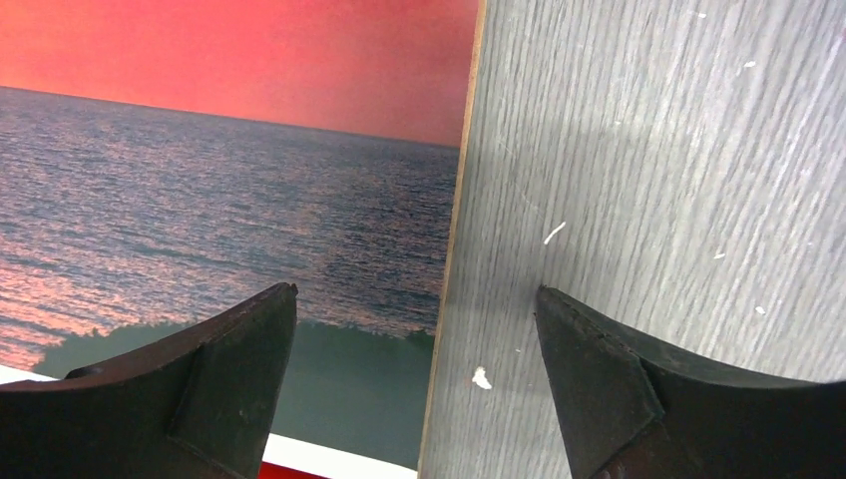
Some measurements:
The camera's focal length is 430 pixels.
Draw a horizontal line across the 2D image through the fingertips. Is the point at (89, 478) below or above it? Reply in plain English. The point at (89, 478) appears below the fingertips in the 2D image.
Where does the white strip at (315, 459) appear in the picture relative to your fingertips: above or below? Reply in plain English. The white strip at (315, 459) appears below the fingertips in the picture.
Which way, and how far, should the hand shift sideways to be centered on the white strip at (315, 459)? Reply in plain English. I need to move sideways to line up with the white strip at (315, 459), and the move is 0.045 m to the left.
